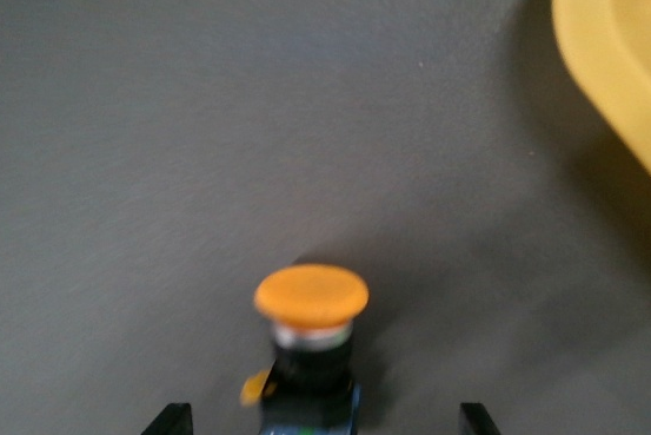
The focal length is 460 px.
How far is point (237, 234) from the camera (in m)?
0.171
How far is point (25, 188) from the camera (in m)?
0.170
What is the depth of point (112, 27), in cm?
15.4
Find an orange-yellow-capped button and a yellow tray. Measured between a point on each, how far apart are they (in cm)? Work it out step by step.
Orange-yellow-capped button: pixel (305, 297), depth ≈ 15.0 cm
Yellow tray: pixel (638, 35), depth ≈ 14.5 cm
Difference across the image ≈ 13.6 cm
Depth difference = 15.0 − 14.5 = 0.5 cm
Total distance = √(difference across the image² + depth difference²) = √(13.6² + 0.5²) = 13.6 cm
